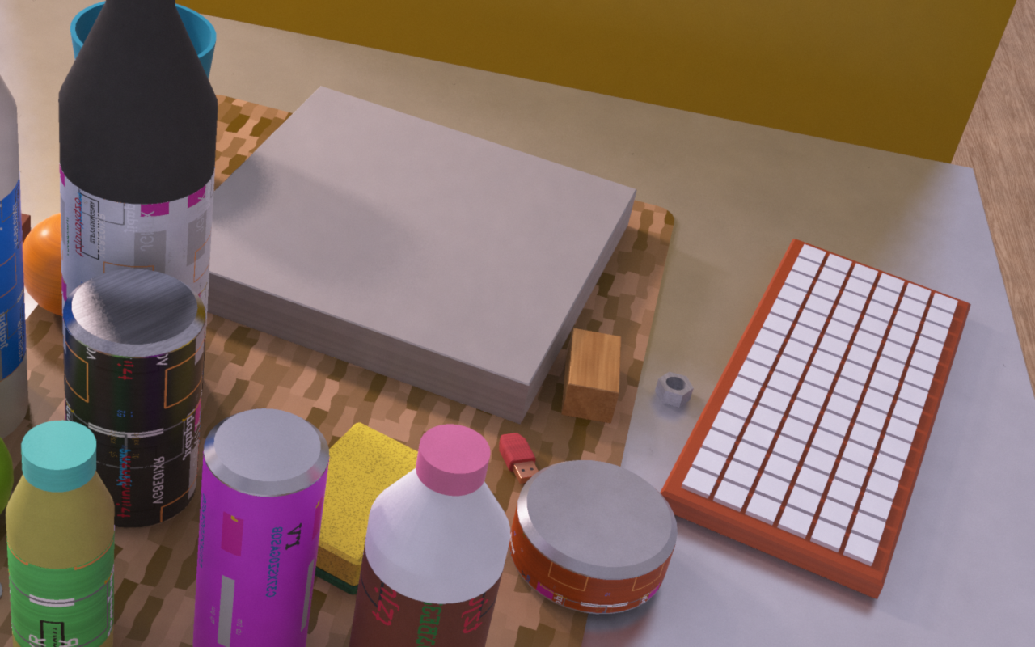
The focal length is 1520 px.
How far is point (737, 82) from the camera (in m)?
1.305
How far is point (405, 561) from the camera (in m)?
0.639
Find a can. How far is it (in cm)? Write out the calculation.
Position in the image: (592, 536)
Edge pixels: (514, 515), (670, 558)
Size in the image = √((670 - 514)² + (558 - 515)²) = 162 px
True size ≈ 8.3 cm
Distance = focal length × true size / size in the image = 1520 × 8.3 / 162 = 77.9 cm
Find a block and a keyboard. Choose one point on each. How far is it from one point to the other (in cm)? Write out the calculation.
Block: at (592, 376), depth ≈ 89.1 cm
Keyboard: at (822, 417), depth ≈ 91.3 cm
Gap in the image plane ≈ 14.2 cm
Depth gap = 91.3 - 89.1 = 2.2 cm
Total distance = √(gap in the image plane² + depth gap²) = √(14.2² + 2.2²) = 14.4 cm
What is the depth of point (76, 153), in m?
0.727
